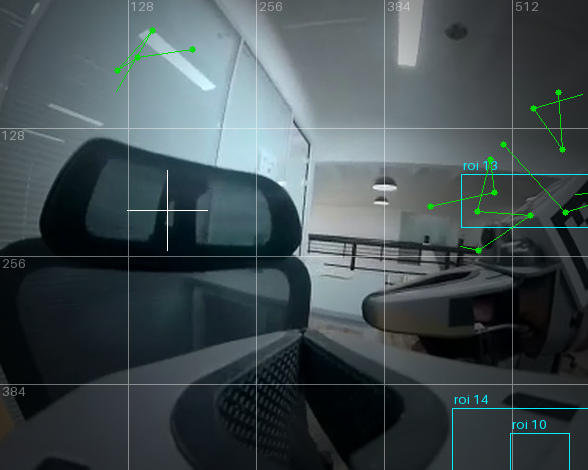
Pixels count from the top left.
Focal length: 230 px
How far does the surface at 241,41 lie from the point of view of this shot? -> Around 4.2 ft.
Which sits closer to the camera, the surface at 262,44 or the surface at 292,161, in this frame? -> The surface at 262,44, I think.
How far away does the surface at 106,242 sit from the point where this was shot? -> 0.7 ft from the camera.
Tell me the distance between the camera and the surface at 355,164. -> I'd say 10.1 ft.
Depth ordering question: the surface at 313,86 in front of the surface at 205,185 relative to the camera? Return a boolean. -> False
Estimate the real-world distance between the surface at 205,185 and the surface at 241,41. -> 5.3 ft or so.
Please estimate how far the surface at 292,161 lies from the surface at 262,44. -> Somewhere around 4.3 ft.
